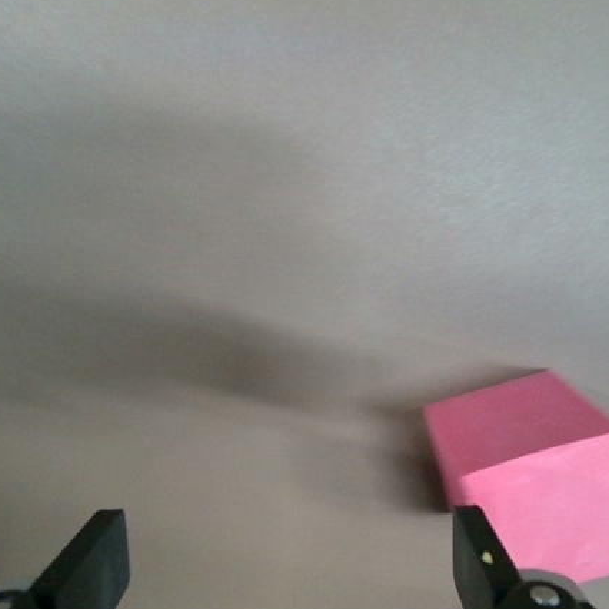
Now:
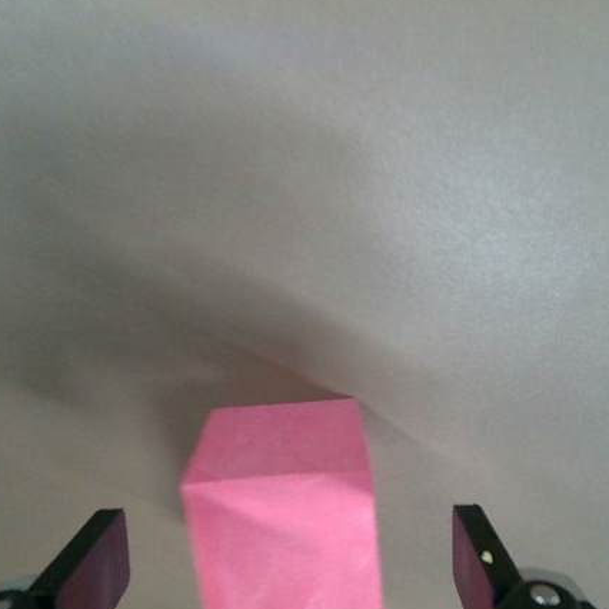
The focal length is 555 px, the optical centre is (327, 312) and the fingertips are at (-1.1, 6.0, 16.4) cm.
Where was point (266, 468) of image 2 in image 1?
[525, 447]
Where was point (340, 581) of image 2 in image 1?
[605, 531]
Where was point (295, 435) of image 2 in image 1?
[525, 413]
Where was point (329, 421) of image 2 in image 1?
[544, 394]
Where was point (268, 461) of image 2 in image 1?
[520, 440]
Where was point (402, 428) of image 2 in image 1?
[600, 389]
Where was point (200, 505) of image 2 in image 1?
[479, 490]
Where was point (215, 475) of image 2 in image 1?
[483, 462]
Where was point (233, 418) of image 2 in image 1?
[450, 410]
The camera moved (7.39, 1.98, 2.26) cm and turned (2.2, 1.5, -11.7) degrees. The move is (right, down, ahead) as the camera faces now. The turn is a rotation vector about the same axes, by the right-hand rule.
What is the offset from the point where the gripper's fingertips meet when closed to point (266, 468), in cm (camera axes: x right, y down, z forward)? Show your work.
In image 1: (525, 447)
Lens distortion: small
Without the rotation = (525, 447) rotated by (-2.2, -1.5, 11.7) degrees = (477, 505)
Disparity in x = 477 - 266 = 211 px
Pixels from centre = 477 - 327 = 150 px
Depth = (focal length * move right - pixels from centre * move ahead) / disparity = (555 * 7.39 - 150 * 2.26) / 211 = (4101.45 - 339) / 211 = 3762.45 / 211 = 17.8 cm
Right of the camera = (x - centre x) * depth / focal length = (266 - 327) * 17.8 / 555 = -2.0 cm
Down from the camera = (y - centre y) * depth / focal length = (468 - 312) * 17.8 / 555 = 5.0 cm
Offset = (right, down, depth) - fingertips = (-2.0, 5.0, 17.8) - (-1.1, 6.0, 16.4) = (-0.9, -1.0, 1.4) cm
Between the fingers? no
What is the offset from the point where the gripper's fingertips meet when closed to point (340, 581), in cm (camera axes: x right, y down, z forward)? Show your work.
In image 1: (605, 531)
Lens distortion: small
Without the rotation = (605, 531) rotated by (-2.2, -1.5, 11.7) degrees = (540, 604)
Disparity in x = 540 - 340 = 200 px
Pixels from centre = 540 - 327 = 213 px
Depth = (focal length * move right - pixels from centre * move ahead) / disparity = (555 * 7.39 - 213 * 2.26) / 200 = (4101.45 - 481.38) / 200 = 3620.07 / 200 = 18.1 cm
Right of the camera = (x - centre x) * depth / focal length = (340 - 327) * 18.1 / 555 = 0.4 cm
Down from the camera = (y - centre y) * depth / focal length = (581 - 312) * 18.1 / 555 = 8.8 cm
Offset = (right, down, depth) - fingertips = (0.4, 8.8, 18.1) - (-1.1, 6.0, 16.4) = (1.5, 2.8, 1.7) cm
Between the fingers? no
